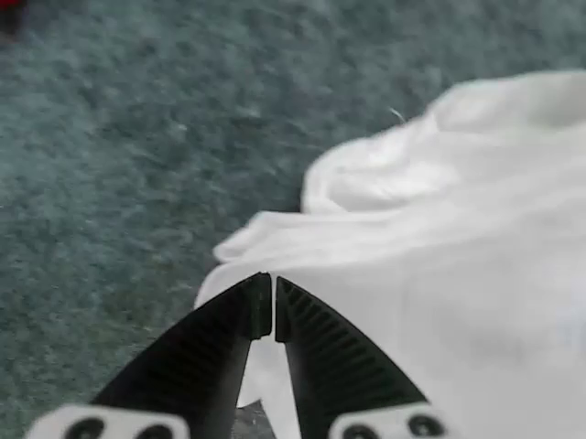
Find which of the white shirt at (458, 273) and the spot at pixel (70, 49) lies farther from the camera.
the white shirt at (458, 273)

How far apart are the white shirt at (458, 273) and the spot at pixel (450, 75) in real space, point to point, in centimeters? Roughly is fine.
7 cm

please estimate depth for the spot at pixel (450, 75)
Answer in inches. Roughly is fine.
5 in

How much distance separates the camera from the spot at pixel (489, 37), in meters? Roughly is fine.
0.13 m

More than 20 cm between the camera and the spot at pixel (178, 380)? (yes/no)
no

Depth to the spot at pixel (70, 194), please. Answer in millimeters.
150 mm

